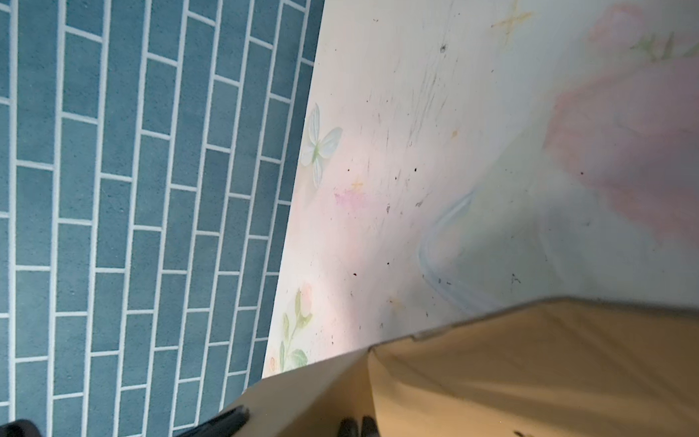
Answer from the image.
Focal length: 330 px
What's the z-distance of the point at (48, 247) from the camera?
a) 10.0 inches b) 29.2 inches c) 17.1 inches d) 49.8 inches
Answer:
c) 17.1 inches
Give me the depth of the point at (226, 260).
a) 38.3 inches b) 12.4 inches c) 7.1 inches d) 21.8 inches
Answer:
d) 21.8 inches
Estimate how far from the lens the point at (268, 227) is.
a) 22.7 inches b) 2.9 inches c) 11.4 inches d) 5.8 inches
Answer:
a) 22.7 inches
